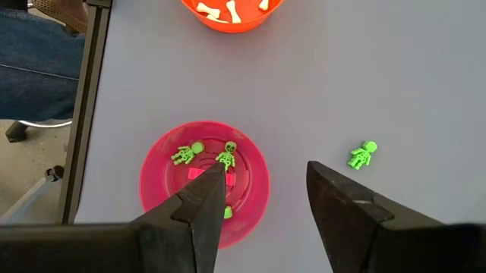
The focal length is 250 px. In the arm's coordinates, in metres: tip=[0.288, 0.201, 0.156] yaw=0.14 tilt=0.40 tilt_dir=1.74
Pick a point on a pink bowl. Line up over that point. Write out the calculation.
Pink bowl: at (176, 181)
Where the gripper would land: (254, 159)
Error right in the image ≈ -0.080 m
Error up in the image ≈ -0.025 m
Image right, in the arm's axes = (cos(yaw), sin(yaw)) = (cos(0.14), sin(0.14)) = (0.990, 0.140)
Image up, in the arm's axes = (-sin(yaw), cos(yaw)) = (-0.140, 0.990)
Move = error right * image right + error up * image up = -0.080 * (0.990, 0.140) + (-0.025) * (-0.140, 0.990) = (-0.076, -0.036) m
Goal = tip + move = (0.288, 0.201) + (-0.076, -0.036) = (0.212, 0.165) m
Length of the move = sqrt((-0.076)^2 + (-0.036)^2) = 0.084 m
Already lined up (within 0.02 m)? 0.084 >= 0.02, so no
